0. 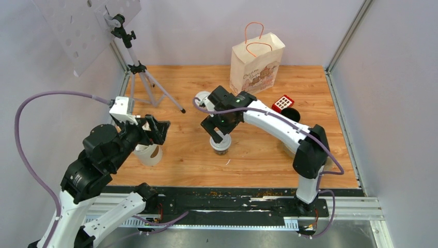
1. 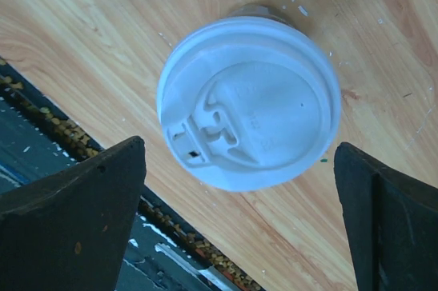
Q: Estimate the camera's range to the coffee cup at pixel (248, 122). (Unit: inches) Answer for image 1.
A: 6.3in
